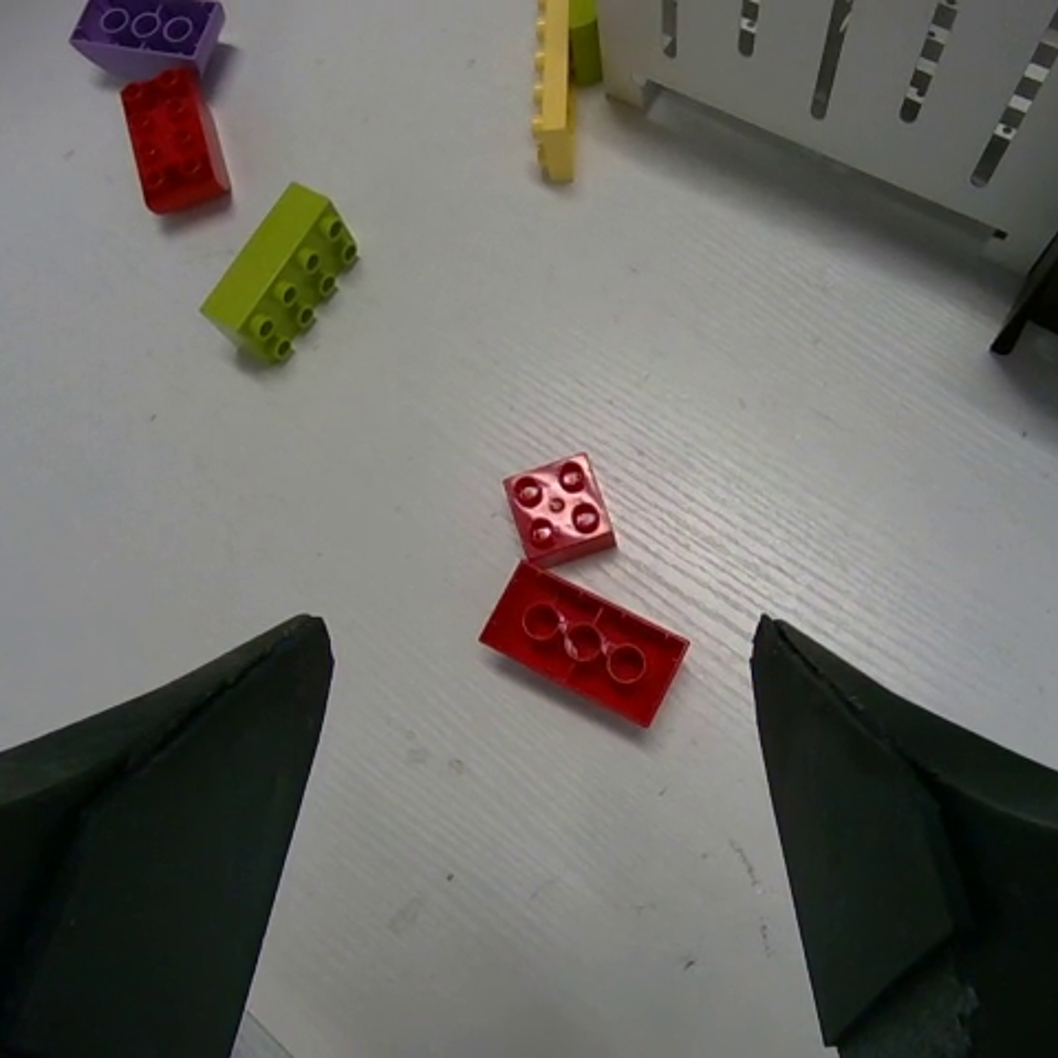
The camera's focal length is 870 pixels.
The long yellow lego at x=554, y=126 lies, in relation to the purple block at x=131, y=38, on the right side of it in the image.
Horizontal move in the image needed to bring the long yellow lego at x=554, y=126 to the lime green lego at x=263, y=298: left.
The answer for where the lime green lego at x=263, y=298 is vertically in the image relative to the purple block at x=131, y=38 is down.
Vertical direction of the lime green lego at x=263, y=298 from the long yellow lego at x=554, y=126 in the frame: down
